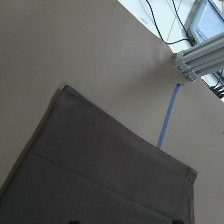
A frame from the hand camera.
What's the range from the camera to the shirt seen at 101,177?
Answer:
Estimated at 0.332 m.
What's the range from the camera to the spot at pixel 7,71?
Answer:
Estimated at 0.285 m.
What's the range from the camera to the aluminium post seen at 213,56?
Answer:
Estimated at 0.410 m.
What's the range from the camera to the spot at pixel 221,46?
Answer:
Estimated at 0.385 m.
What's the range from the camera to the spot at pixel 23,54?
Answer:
Estimated at 0.301 m.
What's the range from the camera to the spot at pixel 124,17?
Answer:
Estimated at 0.419 m.
